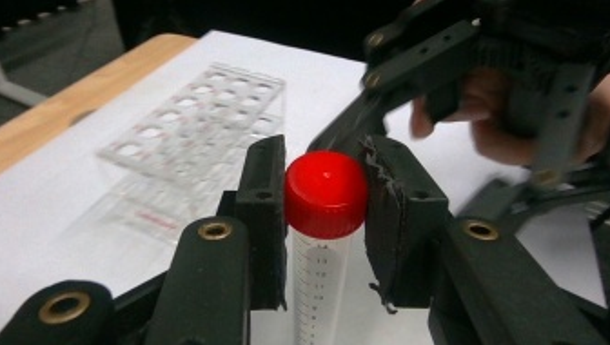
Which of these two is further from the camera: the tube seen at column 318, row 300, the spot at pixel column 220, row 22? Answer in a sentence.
Comparing how far the tube seen at column 318, row 300 and the spot at pixel column 220, row 22 are from the camera, the farther is the spot at pixel column 220, row 22.
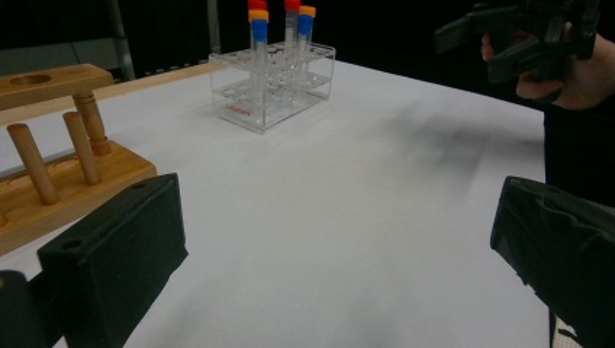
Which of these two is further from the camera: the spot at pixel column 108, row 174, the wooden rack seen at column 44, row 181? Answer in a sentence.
Comparing how far the spot at pixel column 108, row 174 and the wooden rack seen at column 44, row 181 are from the camera, the farther is the spot at pixel column 108, row 174.
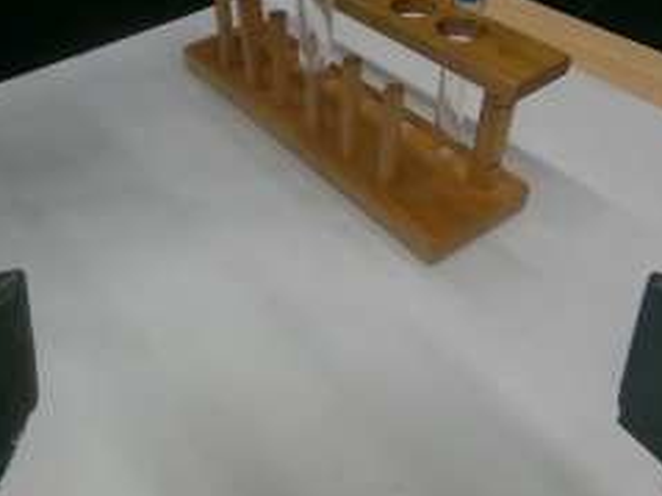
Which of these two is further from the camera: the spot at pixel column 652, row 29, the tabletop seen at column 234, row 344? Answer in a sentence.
Comparing how far the spot at pixel column 652, row 29 and the tabletop seen at column 234, row 344 are from the camera, the farther is the spot at pixel column 652, row 29.
